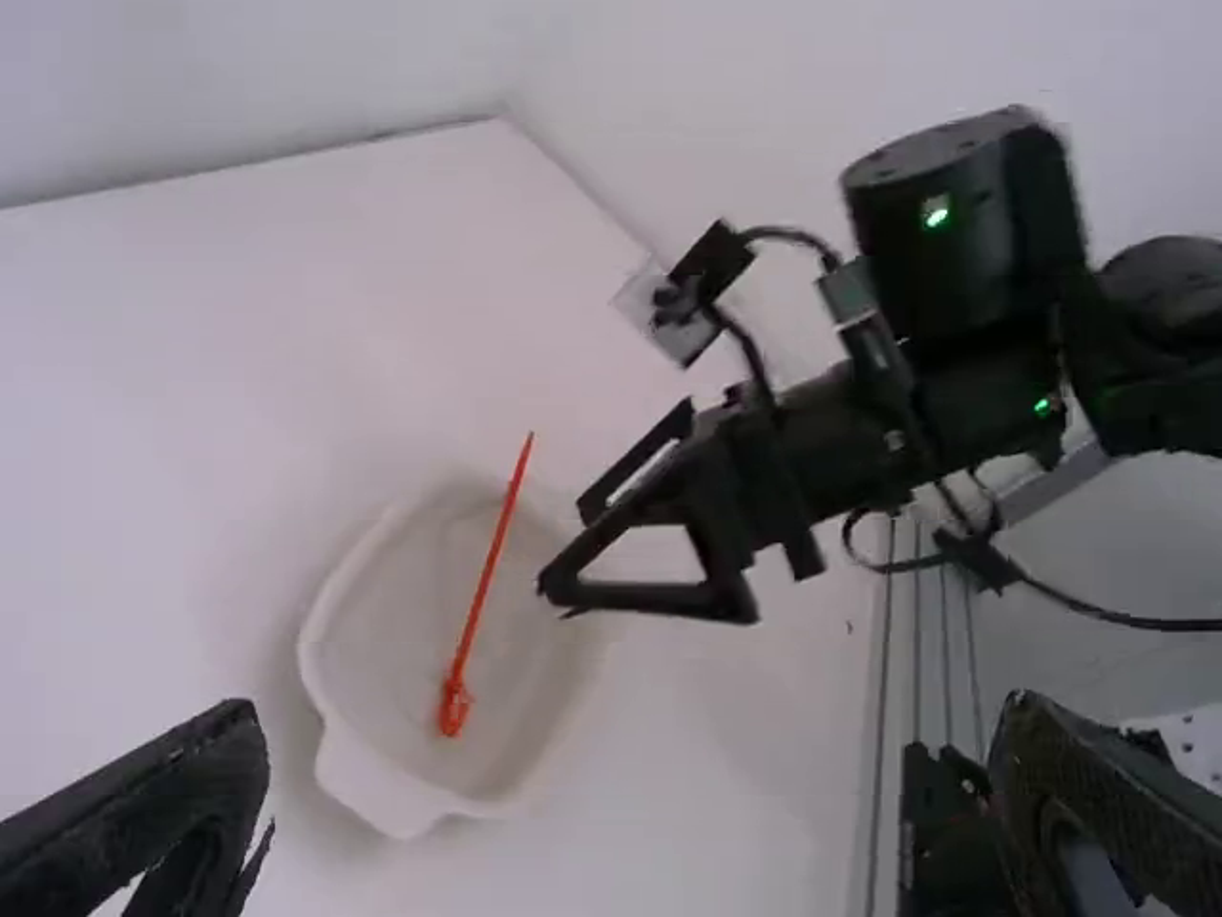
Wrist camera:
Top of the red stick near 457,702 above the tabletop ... 2.7 cm
